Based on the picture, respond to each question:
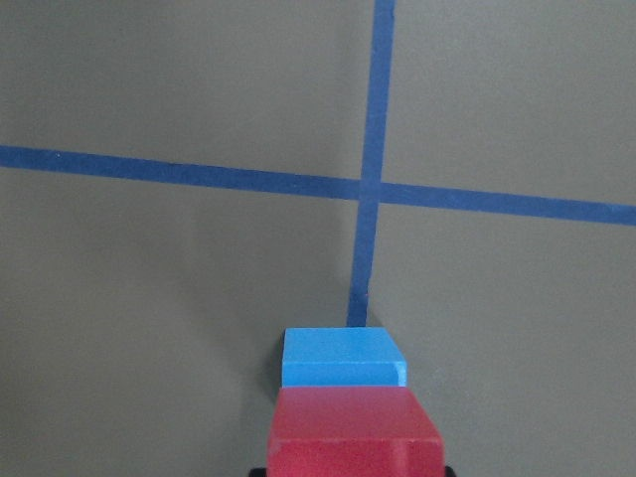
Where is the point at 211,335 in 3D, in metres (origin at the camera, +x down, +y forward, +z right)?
(0.047, 0.228, -0.053)

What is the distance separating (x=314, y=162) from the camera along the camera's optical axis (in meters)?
0.221

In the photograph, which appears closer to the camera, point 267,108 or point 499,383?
point 267,108

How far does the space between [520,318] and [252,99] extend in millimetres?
171

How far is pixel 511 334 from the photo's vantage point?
0.236 metres

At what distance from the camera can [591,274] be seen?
0.234m

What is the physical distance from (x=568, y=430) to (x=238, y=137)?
22.8 cm

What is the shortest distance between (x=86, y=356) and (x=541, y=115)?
0.251 m

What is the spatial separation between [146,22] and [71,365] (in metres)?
0.168

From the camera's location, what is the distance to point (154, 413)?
231mm

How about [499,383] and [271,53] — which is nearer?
[271,53]

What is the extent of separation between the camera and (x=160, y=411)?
0.231 m

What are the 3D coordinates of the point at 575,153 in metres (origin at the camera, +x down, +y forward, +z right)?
(-0.043, 0.227, 0.127)

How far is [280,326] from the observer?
0.230 meters

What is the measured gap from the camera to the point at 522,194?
0.748 feet

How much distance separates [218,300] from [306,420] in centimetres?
9.4

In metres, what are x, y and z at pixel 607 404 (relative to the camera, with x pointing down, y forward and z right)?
(0.087, 0.243, 0.153)

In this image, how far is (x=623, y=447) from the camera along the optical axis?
24.6 centimetres

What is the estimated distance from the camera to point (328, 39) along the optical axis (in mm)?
215

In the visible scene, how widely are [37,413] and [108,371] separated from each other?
4.2cm
